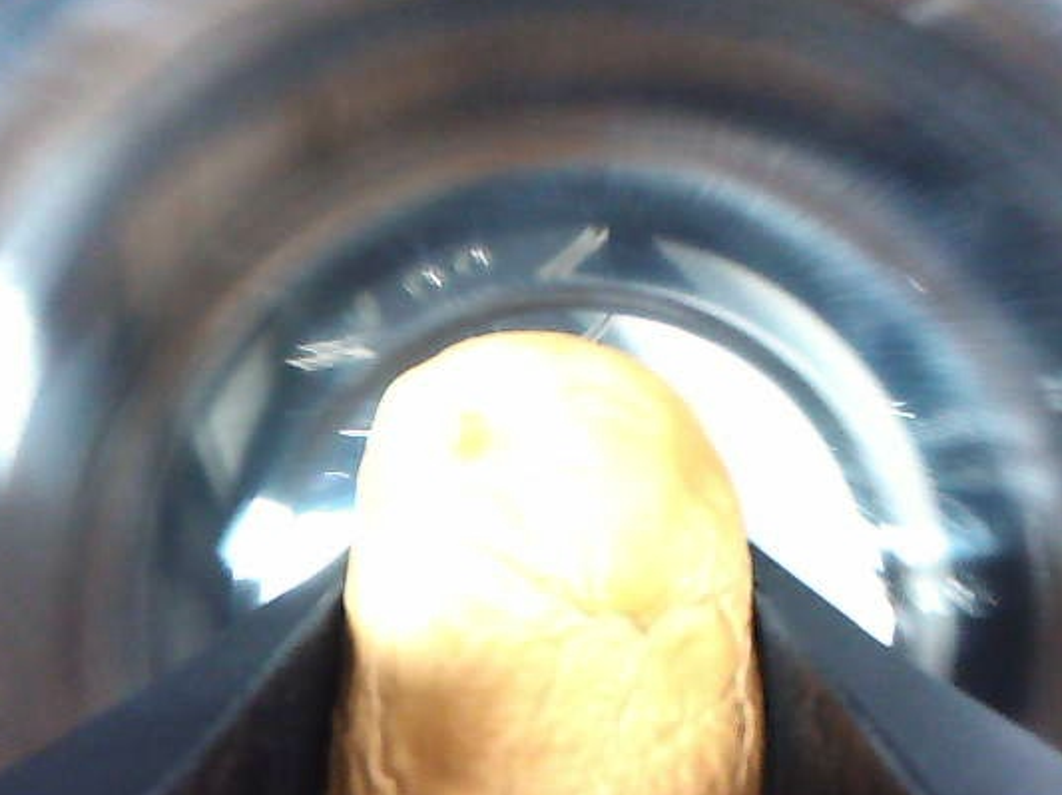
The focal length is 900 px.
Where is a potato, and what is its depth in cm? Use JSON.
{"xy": [552, 672], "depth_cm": 9.0}
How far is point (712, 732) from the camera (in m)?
0.092
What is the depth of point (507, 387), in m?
0.101
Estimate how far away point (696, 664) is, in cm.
9.4
